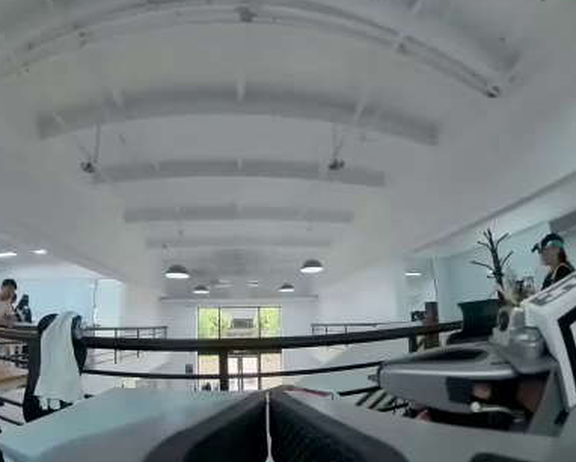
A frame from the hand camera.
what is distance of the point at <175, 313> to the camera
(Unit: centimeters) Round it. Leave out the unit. 629
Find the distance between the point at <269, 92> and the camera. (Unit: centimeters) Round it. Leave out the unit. 271
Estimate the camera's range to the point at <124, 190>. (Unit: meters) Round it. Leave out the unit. 3.96
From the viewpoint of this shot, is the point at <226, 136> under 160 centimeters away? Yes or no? no
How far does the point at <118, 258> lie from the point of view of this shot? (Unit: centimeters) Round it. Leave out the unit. 426
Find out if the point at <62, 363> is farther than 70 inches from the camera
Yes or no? no
